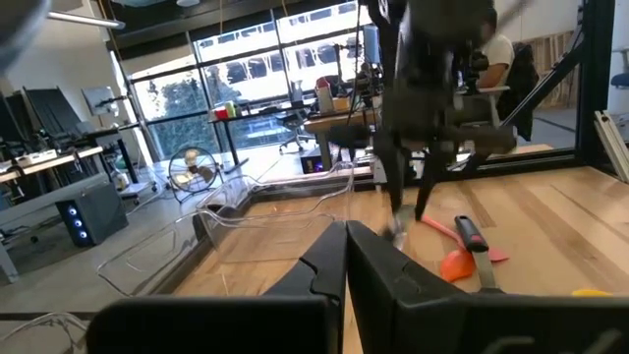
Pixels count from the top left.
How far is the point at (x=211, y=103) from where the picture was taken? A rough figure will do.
459 cm.
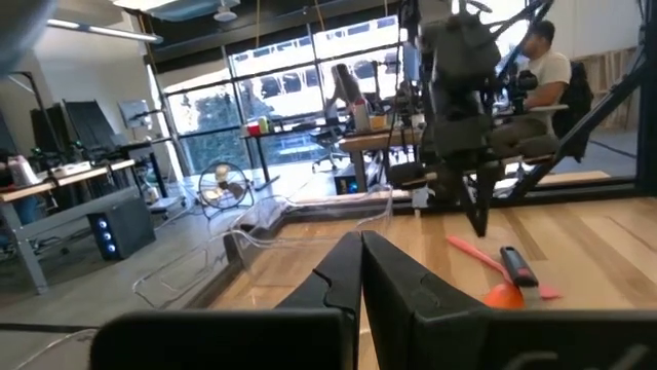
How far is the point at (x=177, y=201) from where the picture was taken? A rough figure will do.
426 cm.
